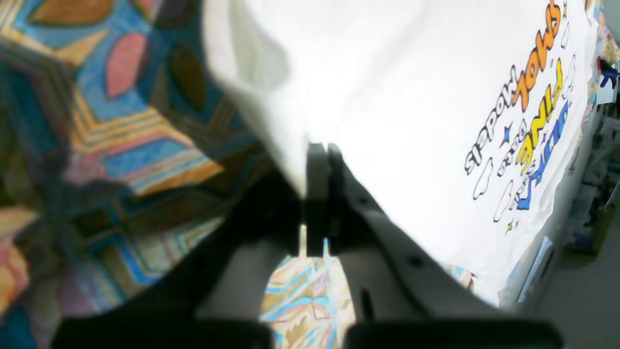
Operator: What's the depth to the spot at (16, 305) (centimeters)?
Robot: It's 6.8cm away.
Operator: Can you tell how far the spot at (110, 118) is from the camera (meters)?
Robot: It's 0.068m away.
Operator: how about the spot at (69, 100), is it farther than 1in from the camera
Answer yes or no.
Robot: Yes.
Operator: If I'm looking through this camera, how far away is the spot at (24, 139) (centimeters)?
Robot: About 6.0cm from the camera.
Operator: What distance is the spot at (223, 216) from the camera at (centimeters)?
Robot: About 9.5cm.
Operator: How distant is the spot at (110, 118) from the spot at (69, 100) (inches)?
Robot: That's roughly 0.3in.
